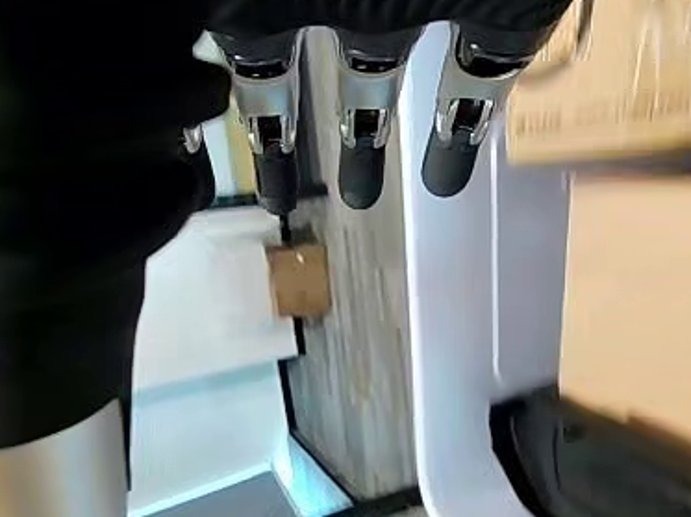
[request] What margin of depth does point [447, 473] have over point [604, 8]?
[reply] Roughly 21.5 cm
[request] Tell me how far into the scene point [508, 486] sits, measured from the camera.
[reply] Roughly 55.5 cm
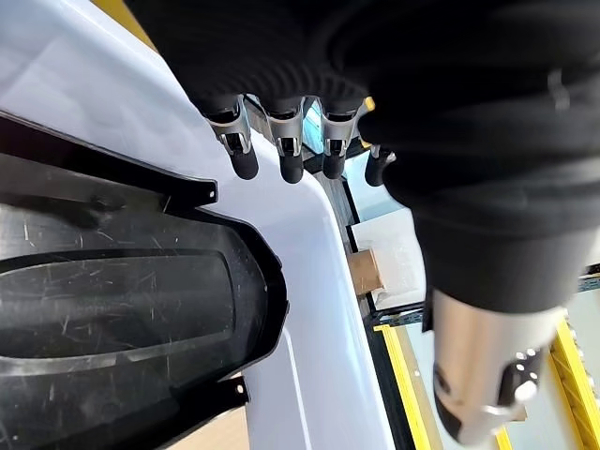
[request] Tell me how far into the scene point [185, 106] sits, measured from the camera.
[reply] Roughly 15.8 cm
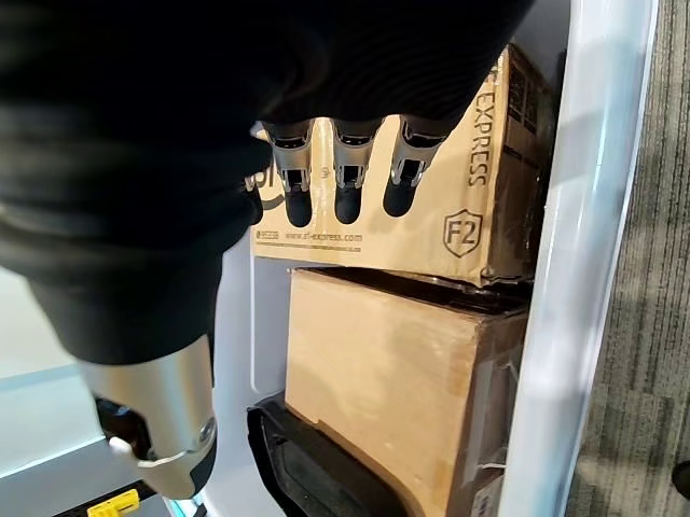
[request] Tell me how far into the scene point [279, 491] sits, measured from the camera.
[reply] Roughly 42.6 cm
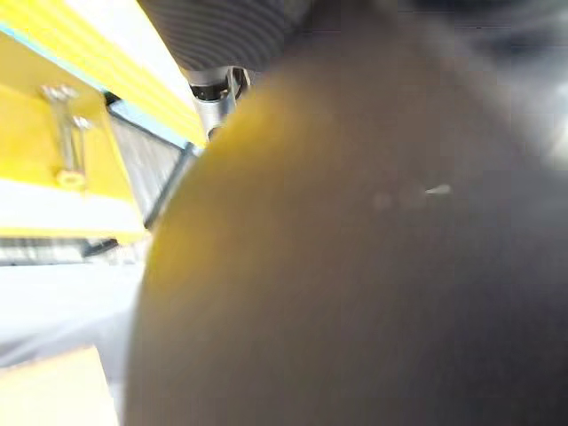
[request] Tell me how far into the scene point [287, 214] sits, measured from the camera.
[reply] Roughly 6.8 cm
